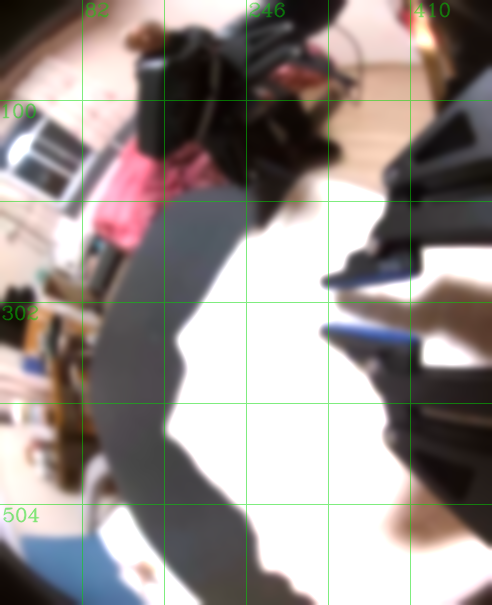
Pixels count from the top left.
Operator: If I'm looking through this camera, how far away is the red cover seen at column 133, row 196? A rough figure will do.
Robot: 68 cm
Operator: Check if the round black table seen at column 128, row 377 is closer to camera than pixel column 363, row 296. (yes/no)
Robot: No
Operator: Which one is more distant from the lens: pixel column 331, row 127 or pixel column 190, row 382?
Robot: Pixel column 331, row 127
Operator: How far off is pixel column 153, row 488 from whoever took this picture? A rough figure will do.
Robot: 20 cm
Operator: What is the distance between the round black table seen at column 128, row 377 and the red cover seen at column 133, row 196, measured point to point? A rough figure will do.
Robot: 69 cm
